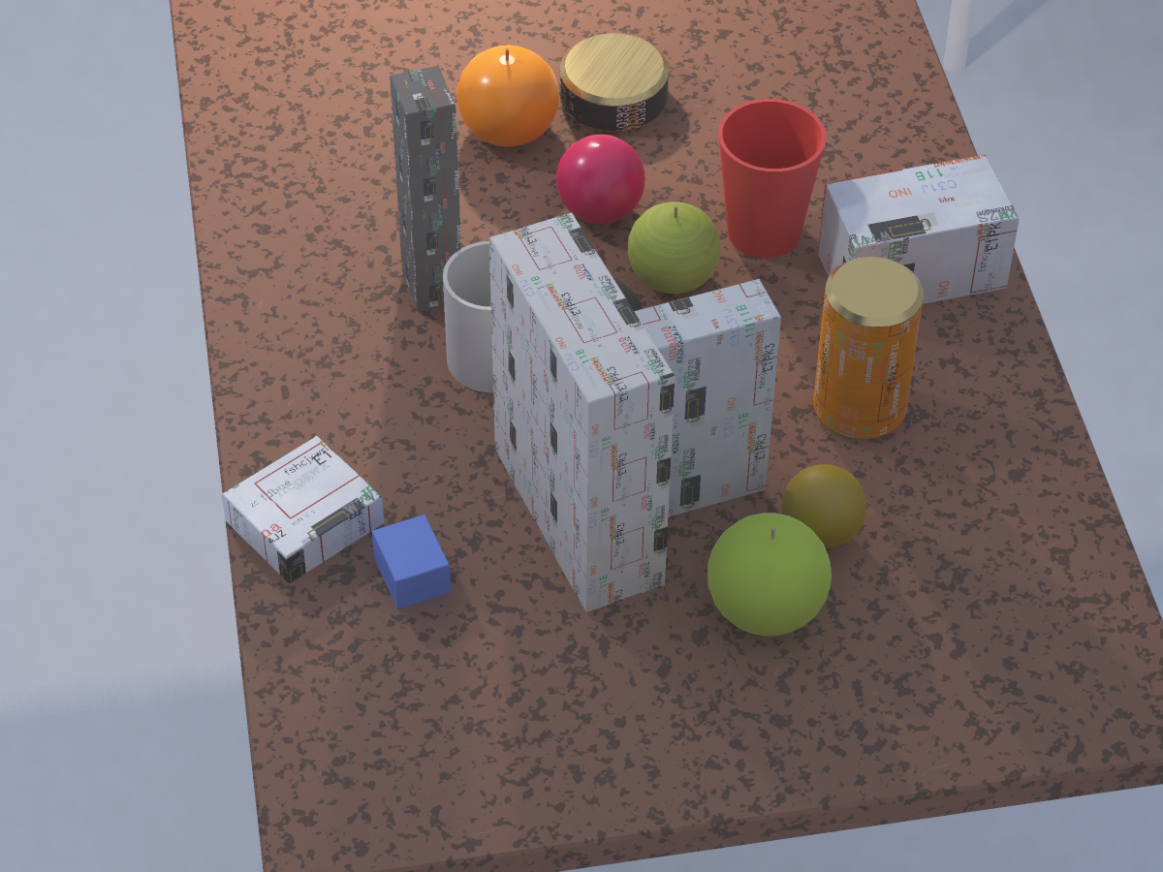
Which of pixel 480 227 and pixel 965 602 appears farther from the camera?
pixel 480 227

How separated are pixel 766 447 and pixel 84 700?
3.657ft

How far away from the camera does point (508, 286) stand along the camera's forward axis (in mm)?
1675

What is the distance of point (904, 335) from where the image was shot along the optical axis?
177.2cm

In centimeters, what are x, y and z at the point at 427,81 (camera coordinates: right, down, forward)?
(-10.5, -24.2, 180.3)

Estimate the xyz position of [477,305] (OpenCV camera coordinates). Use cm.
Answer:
(-7.2, -9.0, 181.3)

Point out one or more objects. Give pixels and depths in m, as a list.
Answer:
- block (411, 561): 1.733 m
- ball (600, 179): 1.939 m

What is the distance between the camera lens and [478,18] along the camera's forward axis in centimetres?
214.5

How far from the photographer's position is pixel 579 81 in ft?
6.70

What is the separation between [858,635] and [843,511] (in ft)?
0.27

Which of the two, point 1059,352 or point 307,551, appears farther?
point 1059,352

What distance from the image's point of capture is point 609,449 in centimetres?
162.9

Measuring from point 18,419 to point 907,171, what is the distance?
1.32 m

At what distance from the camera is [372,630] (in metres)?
1.73

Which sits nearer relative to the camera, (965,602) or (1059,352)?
(965,602)

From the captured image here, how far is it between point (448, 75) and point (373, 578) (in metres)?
0.51

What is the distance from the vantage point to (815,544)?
66.99 inches

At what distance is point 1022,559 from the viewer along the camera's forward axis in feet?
5.83
